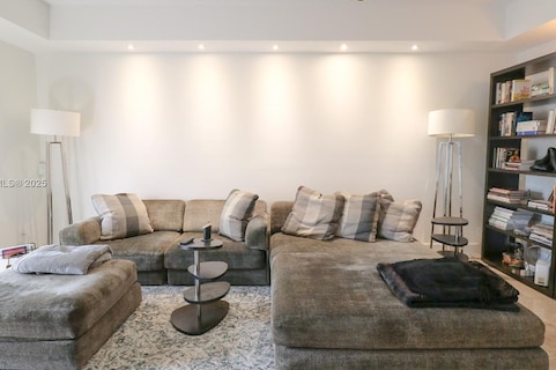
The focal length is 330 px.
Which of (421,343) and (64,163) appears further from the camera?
(64,163)

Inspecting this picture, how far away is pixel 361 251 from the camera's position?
291cm

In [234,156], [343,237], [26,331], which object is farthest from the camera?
[234,156]

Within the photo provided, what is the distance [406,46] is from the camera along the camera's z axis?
11.9ft

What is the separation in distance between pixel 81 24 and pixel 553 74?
178 inches

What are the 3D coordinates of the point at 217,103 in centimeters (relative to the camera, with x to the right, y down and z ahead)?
(-70, -95, 386)

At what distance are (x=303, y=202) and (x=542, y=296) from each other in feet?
7.50

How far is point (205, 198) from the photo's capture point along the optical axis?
3.97 m

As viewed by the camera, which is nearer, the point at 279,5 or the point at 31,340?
the point at 31,340

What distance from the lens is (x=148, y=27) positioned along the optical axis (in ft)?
11.1

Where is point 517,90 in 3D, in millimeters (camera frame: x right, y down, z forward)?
(2402, -949, 3427)

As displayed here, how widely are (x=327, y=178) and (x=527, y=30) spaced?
92.3 inches

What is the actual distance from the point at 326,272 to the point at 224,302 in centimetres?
95

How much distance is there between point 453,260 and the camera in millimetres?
2380

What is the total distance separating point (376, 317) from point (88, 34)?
12.1ft

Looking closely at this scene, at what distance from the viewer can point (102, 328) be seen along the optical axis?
2.12m

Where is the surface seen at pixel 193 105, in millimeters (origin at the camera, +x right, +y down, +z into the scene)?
(-988, -925, 3861)

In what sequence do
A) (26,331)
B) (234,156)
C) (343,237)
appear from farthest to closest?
(234,156), (343,237), (26,331)

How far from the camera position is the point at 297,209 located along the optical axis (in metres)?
3.48

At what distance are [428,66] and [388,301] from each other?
2.98 m

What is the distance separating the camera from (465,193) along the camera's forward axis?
403 cm

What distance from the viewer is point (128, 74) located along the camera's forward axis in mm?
3827
